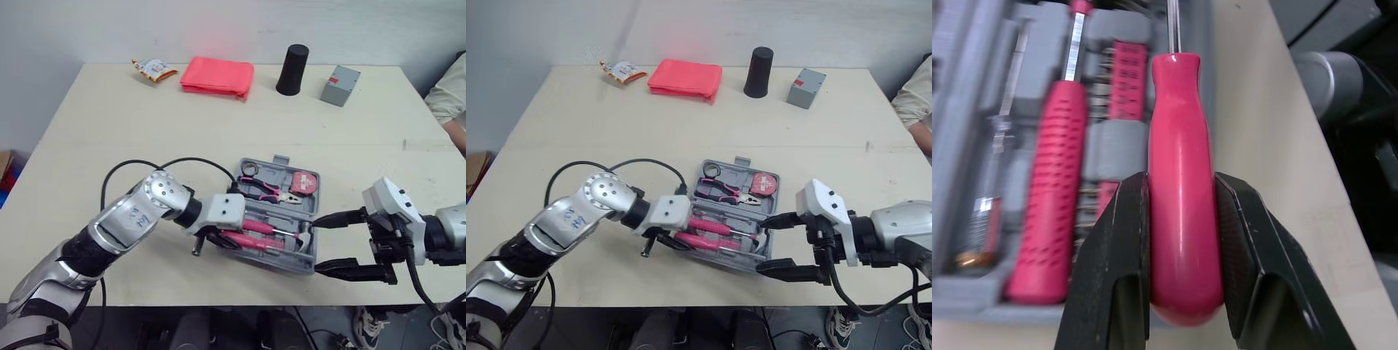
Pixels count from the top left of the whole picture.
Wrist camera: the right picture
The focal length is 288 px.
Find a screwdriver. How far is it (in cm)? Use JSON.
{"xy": [1180, 219], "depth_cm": 7.8}
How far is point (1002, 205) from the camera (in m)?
0.124
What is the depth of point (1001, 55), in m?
0.141
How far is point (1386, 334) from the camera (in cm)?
13.9
